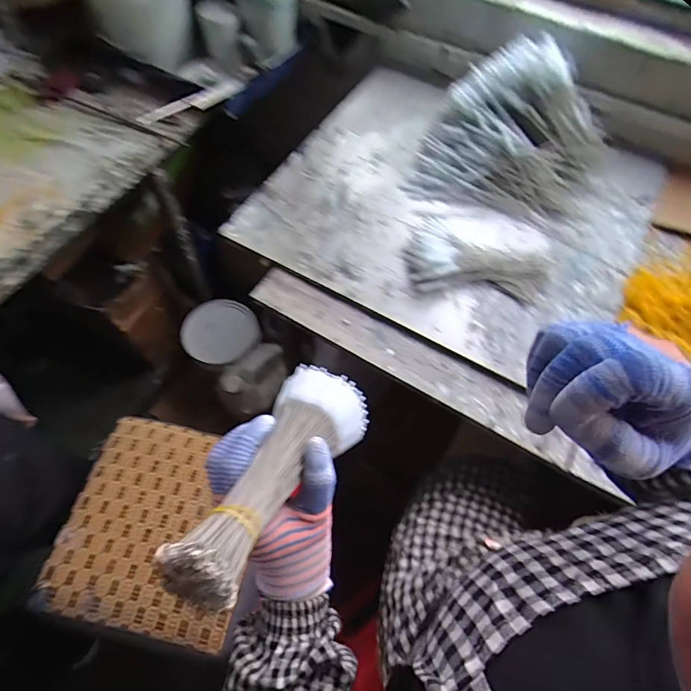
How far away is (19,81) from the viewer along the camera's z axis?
2.811ft

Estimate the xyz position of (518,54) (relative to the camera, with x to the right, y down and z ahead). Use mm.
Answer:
(266, -448, 682)

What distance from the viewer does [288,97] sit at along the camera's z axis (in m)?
1.085

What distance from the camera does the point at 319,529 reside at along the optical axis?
337 mm

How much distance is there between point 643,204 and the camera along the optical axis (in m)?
0.742

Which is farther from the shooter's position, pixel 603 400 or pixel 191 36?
pixel 191 36

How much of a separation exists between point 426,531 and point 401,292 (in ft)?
1.103

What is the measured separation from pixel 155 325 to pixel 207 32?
0.690m

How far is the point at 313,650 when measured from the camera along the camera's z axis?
31.2 cm

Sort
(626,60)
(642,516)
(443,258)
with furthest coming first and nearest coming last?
(626,60) > (443,258) > (642,516)

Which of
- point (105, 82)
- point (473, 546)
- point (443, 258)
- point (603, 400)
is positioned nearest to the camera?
point (603, 400)

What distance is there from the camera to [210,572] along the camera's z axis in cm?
23.0

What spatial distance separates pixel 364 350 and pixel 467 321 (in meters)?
0.156

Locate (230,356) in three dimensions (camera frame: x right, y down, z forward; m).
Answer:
(-0.301, 0.028, 1.159)

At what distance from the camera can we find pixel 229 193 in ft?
4.003

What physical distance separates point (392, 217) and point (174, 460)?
0.514 metres

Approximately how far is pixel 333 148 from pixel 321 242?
219mm

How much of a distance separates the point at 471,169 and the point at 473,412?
411 mm

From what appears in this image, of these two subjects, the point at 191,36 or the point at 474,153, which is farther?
the point at 191,36

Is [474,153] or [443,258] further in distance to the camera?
[474,153]

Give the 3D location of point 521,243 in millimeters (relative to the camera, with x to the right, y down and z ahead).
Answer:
(276, -160, 696)

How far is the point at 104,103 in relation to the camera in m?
0.834

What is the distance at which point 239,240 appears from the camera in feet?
2.269
